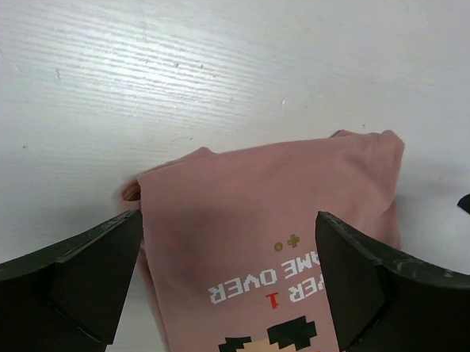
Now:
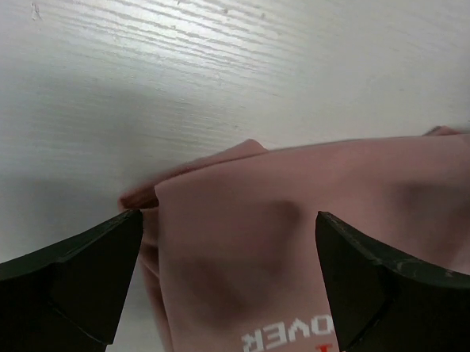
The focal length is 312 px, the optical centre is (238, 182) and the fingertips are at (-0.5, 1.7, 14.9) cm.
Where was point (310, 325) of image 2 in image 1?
[259, 278]
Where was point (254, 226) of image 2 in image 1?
[209, 206]
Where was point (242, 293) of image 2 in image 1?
[206, 257]
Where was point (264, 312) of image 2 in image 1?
[224, 270]
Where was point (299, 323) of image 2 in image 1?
[252, 277]
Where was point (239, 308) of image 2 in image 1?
[206, 268]
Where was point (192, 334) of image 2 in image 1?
[172, 290]
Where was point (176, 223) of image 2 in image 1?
[154, 207]
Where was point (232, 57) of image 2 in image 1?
[184, 93]
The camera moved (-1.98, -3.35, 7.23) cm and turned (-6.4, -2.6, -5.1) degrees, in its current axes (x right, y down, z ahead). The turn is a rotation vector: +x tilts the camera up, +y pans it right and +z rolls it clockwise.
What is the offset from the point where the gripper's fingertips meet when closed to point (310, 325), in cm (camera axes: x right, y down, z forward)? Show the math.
Match in image 1: (259, 278)
Lens distortion: small
Corrected for the turn = (259, 278) rotated by (6.4, 2.6, 5.1) degrees = (266, 243)
Shift in y = 243 − 325 = -82 px
Pixels from centre = 243 − 182 = 61 px
Depth = (focal length × move down − pixels from centre × move ahead) / shift = (312 × (-3.35) − 61 × 7.23) / (-82) = (-1045.2 − 441.03) / (-82) = -1486.23 / (-82) = 18.1 cm
Right of the camera = (x − centre x) × depth / focal length = (310 − 238) × 18.1 / 312 = 4.2 cm
Down from the camera = (y − centre y) × depth / focal length = (325 − 182) × 18.1 / 312 = 8.3 cm
From the fingertips = (right, down, depth) − fingertips = (4.2, 8.3, 18.1) − (-0.5, 1.7, 14.9) = (4.7, 6.6, 3.2) cm
Between the fingers? no
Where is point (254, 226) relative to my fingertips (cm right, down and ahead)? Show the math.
Match in image 1: (209, 206)
Lens distortion: small
Corrected for the turn = (209, 206) rotated by (6.4, 2.6, 5.1) degrees = (223, 169)
Shift in y = 169 − 226 = -57 px
Pixels from centre = 169 − 182 = -13 px
Depth = (focal length × move down − pixels from centre × move ahead) / shift = (312 × (-3.35) − (-13) × 7.23) / (-57) = (-1045.2 − (-93.99)) / (-57) = -951.21 / (-57) = 16.7 cm
Right of the camera = (x − centre x) × depth / focal length = (254 − 238) × 16.7 / 312 = 0.9 cm
Down from the camera = (y − centre y) × depth / focal length = (226 − 182) × 16.7 / 312 = 2.4 cm
From the fingertips = (right, down, depth) − fingertips = (0.9, 2.4, 16.7) − (-0.5, 1.7, 14.9) = (1.4, 0.7, 1.8) cm
Between the fingers? no
